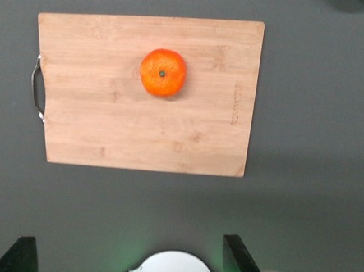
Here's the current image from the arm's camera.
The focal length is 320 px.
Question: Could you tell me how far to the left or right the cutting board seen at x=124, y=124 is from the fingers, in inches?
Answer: Best guess: 1.3 inches left.

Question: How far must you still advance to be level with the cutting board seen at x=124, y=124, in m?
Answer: 0.349 metres along the approach axis.

